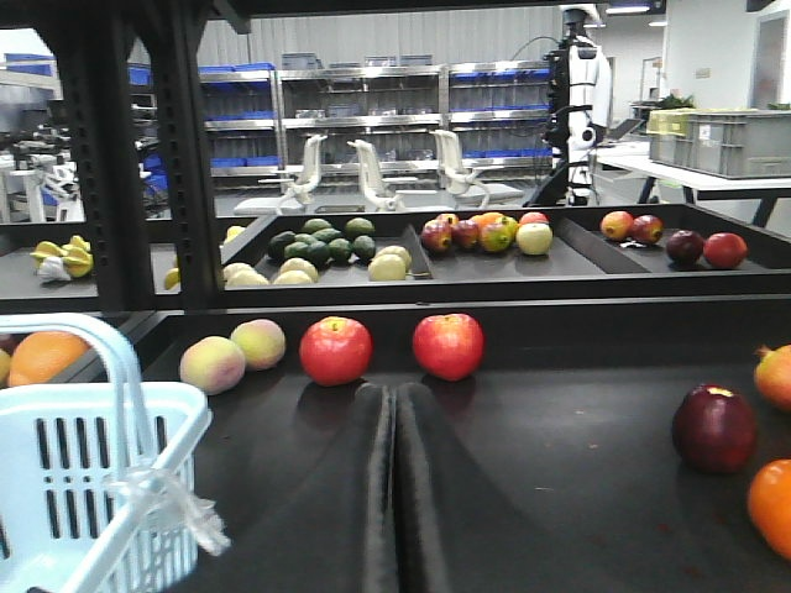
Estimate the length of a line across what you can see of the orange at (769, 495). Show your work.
Real size ≈ 6.5 cm
Endpoints: (769, 463), (769, 545)
Apparent size = 545 - 463 = 82 px
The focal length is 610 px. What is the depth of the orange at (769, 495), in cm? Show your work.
Depth = focal length * real size / apparent size = 610 * 6.5 / 82 = 48.4 cm
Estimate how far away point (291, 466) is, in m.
0.650
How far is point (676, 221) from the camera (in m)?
1.681
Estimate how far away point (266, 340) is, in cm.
87.4
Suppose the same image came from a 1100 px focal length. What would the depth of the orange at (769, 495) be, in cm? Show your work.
Depth = focal length * real size / apparent size = 1100 * 6.5 / 82 = 87.2 cm
